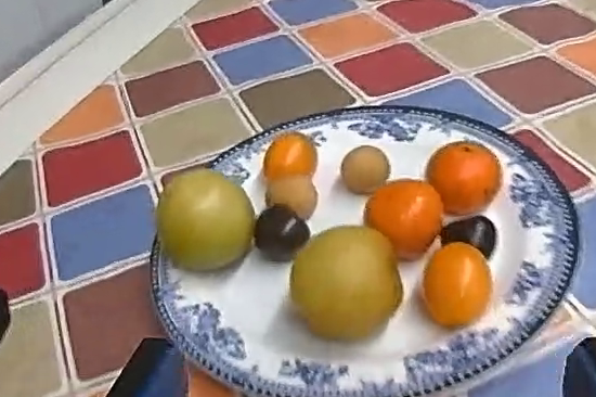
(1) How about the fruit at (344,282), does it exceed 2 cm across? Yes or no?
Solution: Yes
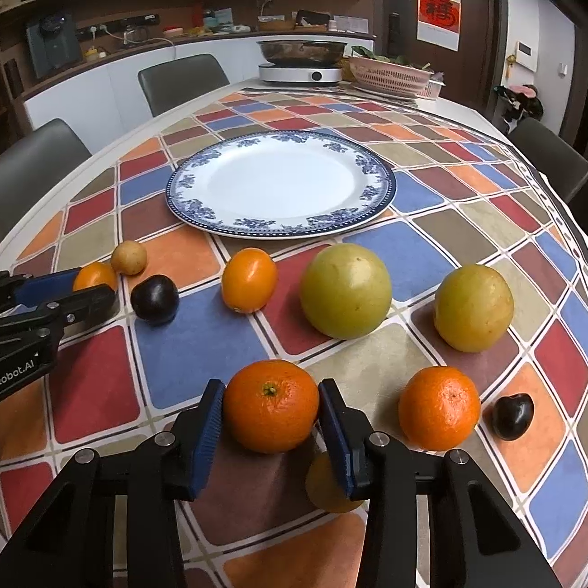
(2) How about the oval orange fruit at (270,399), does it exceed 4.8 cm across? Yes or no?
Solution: No
